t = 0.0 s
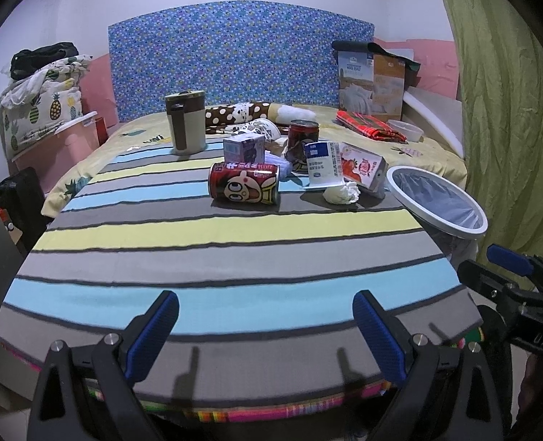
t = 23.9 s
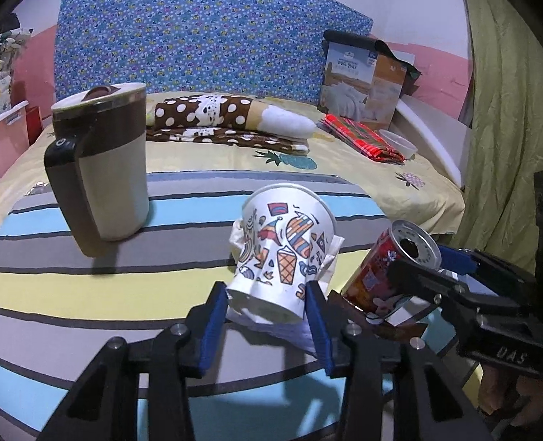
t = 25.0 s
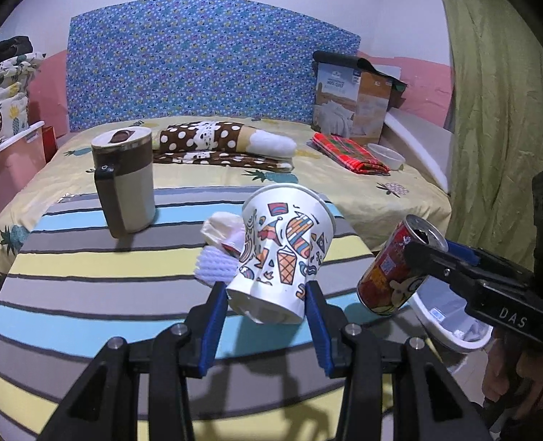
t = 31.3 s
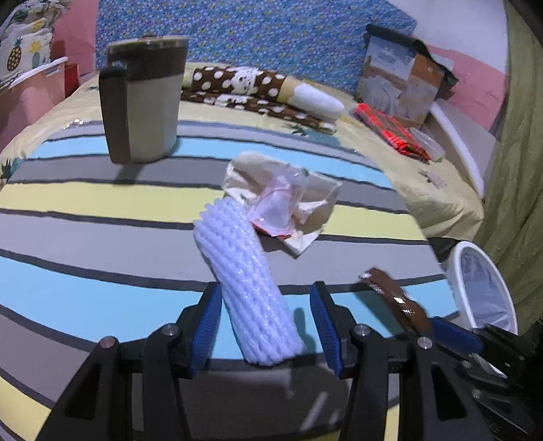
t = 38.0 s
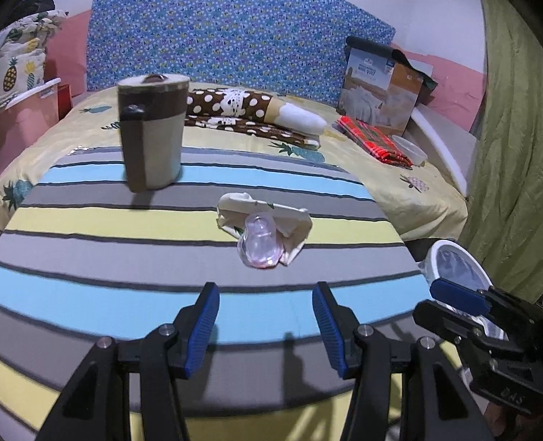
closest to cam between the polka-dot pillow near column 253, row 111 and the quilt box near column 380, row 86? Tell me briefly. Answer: Looks like the polka-dot pillow.
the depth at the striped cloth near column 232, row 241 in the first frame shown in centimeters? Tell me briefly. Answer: Around 22.7 centimeters.
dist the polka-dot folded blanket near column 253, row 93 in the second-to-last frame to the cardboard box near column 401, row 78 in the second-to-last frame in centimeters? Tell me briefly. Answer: Around 84.5 centimeters.
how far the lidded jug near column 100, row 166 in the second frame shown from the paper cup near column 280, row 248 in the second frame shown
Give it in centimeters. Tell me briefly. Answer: Roughly 13.7 centimeters in a straight line.
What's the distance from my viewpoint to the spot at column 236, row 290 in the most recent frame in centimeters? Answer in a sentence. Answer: The spot at column 236, row 290 in the most recent frame sits about 18.3 centimeters away.
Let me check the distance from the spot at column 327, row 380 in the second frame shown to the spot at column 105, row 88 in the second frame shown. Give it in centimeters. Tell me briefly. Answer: Close to 28.4 centimeters.
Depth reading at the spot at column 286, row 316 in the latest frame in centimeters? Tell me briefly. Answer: Around 17.5 centimeters.
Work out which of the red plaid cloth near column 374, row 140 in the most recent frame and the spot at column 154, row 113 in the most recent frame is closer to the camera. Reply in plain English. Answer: The spot at column 154, row 113 in the most recent frame, by the look of it.
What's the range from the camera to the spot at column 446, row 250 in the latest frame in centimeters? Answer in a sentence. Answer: It's roughly 33.6 centimeters from the lens.
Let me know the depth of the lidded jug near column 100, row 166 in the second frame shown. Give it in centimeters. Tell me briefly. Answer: Close to 12.0 centimeters.
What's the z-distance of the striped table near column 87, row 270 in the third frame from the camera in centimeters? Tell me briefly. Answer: Looks like 20.2 centimeters.
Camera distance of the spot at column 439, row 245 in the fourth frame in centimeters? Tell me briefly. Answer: 87.8 centimeters or so.
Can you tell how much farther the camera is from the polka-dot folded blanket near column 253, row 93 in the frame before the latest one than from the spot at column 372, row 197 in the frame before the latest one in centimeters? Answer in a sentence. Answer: The gap is 29.5 centimeters.
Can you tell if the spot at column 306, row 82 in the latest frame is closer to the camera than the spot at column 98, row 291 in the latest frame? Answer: No
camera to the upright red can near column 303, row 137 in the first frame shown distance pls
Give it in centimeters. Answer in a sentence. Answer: It's roughly 33.5 centimeters from the lens.
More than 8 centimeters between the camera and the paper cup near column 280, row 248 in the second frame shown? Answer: Yes
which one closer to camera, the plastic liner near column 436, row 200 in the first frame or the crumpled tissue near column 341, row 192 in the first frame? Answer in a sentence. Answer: The crumpled tissue is closest.
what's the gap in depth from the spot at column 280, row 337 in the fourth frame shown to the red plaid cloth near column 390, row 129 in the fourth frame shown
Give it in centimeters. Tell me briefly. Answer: Close to 66.8 centimeters.
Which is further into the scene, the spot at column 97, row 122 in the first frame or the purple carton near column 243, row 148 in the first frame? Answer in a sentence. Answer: The more distant is the spot at column 97, row 122 in the first frame.
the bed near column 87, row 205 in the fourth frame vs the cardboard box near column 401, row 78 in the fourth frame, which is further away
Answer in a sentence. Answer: I'd go with the cardboard box.
